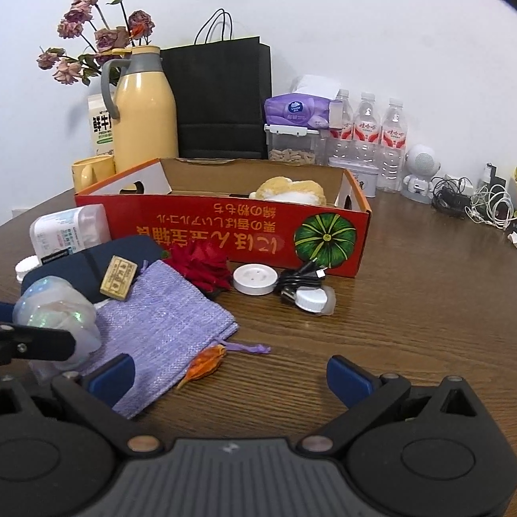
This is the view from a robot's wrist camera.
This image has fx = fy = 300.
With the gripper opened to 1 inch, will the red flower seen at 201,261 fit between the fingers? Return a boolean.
false
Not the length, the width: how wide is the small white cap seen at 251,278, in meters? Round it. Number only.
0.04
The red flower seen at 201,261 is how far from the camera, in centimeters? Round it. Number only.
25
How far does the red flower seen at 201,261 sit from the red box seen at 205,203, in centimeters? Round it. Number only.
7
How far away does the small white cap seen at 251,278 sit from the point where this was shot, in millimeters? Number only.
266
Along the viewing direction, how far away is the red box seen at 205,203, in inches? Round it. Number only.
11
